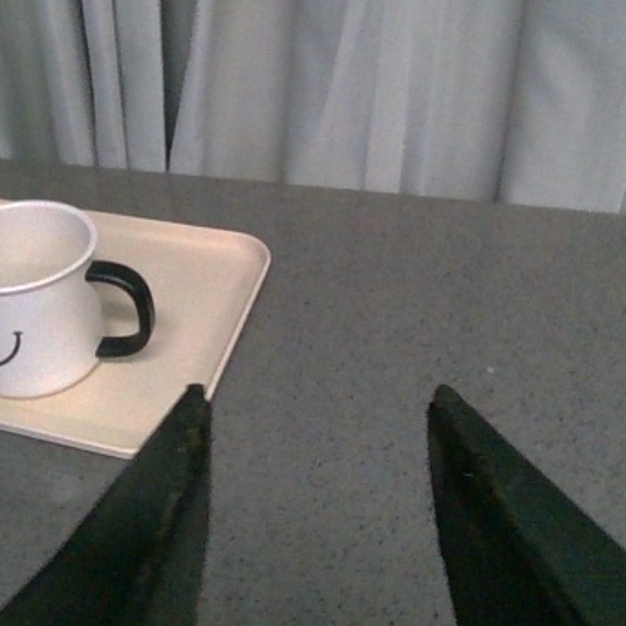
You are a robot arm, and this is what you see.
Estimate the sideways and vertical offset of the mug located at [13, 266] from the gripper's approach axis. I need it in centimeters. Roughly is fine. Move the gripper 17 cm to the left and 17 cm down.
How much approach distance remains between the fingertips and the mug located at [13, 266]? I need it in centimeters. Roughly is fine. It's 32 cm.
